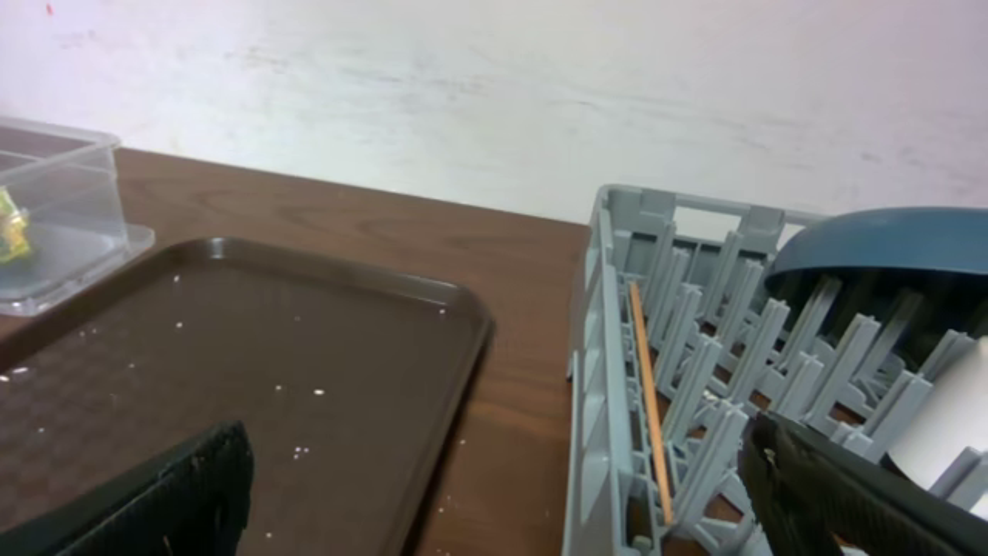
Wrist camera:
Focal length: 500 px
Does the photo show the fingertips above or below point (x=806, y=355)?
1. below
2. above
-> 1. below
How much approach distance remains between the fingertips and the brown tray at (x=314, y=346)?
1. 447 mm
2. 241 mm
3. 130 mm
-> 2. 241 mm
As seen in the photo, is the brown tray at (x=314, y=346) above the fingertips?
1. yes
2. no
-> 1. yes
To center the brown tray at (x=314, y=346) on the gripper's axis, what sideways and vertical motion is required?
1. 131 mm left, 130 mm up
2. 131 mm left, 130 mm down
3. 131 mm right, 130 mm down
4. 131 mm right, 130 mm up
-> 2. 131 mm left, 130 mm down
